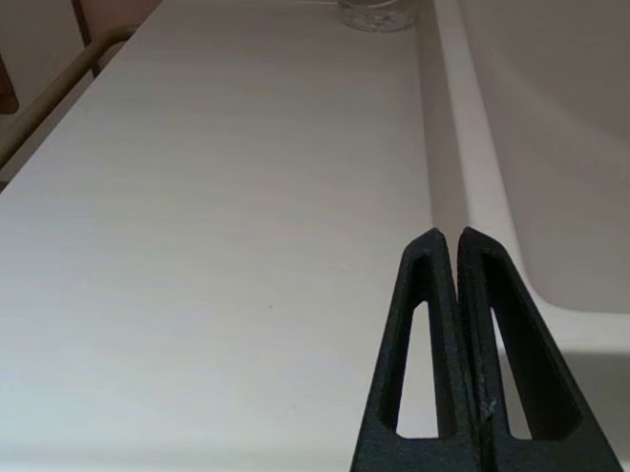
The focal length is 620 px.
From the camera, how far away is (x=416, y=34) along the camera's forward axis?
0.505 m

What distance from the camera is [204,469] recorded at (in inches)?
8.38

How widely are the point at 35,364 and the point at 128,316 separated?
3.9 cm

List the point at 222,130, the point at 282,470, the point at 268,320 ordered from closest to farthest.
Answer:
the point at 282,470 → the point at 268,320 → the point at 222,130

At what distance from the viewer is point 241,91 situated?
43.4cm

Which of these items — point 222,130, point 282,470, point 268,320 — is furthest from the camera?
point 222,130

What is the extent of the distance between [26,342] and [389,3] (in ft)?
1.219

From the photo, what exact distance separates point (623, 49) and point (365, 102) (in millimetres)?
197

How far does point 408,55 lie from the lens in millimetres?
477

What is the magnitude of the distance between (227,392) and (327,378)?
0.039 m

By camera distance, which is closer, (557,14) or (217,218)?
(217,218)

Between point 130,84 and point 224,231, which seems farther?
point 130,84

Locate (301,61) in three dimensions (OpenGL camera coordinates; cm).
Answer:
(-0.8, 12.7, -47.0)

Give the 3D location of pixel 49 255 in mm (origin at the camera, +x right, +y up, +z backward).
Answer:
(-122, -10, -306)

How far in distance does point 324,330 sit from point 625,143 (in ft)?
1.059

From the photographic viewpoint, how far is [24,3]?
1.961 feet

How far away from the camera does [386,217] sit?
12.73 inches

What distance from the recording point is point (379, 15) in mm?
506

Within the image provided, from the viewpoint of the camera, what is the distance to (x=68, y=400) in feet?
0.790

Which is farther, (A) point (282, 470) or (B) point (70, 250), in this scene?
(B) point (70, 250)

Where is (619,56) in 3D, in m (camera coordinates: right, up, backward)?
(0.223, 0.132, -0.437)

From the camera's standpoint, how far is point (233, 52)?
48.0 cm

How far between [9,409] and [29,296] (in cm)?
6.1
